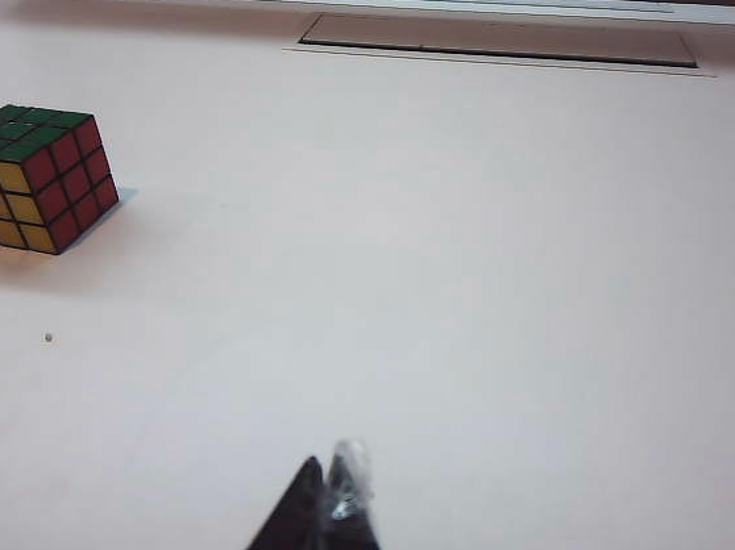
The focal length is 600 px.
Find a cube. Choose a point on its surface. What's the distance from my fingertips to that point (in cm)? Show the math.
Where the fingertips would meet: pixel (328, 465), depth ≈ 9.6 cm
Cube: pixel (36, 184), depth ≈ 30.4 cm
Ahead = object depth − fingertip depth = 30.4 − 9.6 = 20.8 cm
Right of the fingertips ≈ -16.7 cm
Down from the fingertips ≈ -6.1 cm
Straight-line distance = √(ahead² + right² + down²) = √(20.8² + (-16.7)² + (-6.1)²) = 27.4 cm
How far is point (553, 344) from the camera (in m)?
0.274
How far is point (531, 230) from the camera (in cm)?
34.6
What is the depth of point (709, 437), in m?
0.235
